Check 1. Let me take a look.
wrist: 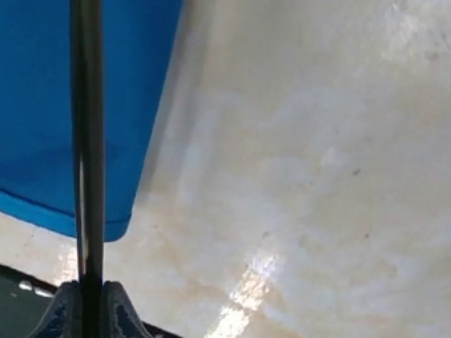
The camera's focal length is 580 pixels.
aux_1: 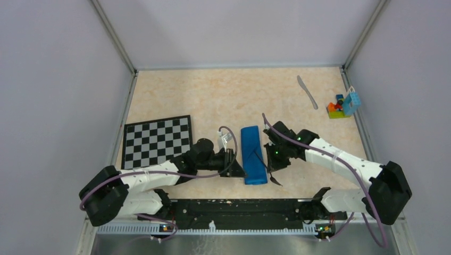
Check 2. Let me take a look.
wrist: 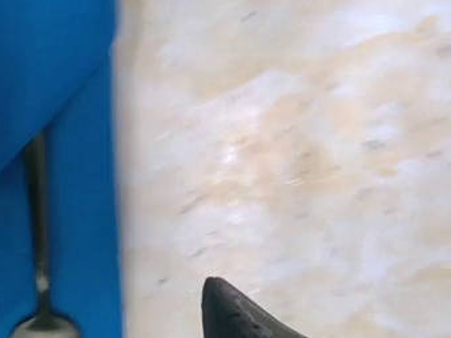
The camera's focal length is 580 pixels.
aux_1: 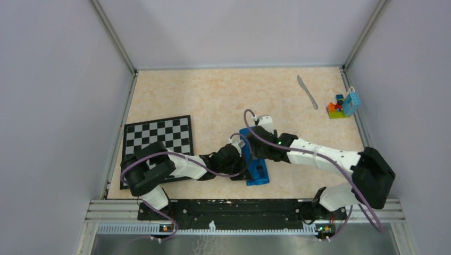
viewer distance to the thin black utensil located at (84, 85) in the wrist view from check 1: 129 millimeters
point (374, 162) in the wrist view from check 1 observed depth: 199 millimeters
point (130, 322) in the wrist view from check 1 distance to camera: 107 millimeters
